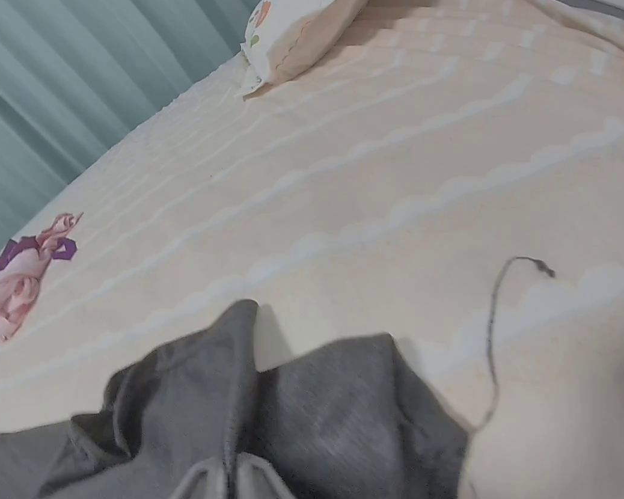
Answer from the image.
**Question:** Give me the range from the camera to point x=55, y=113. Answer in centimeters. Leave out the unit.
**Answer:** 114.9

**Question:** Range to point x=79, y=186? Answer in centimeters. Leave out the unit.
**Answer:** 83.7

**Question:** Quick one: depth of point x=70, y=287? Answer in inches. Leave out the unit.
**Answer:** 11.8

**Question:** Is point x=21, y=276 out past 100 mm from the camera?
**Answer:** Yes

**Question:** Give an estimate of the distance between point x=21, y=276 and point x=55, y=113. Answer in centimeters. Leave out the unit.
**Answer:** 133.2

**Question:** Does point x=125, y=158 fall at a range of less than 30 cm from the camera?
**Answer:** No

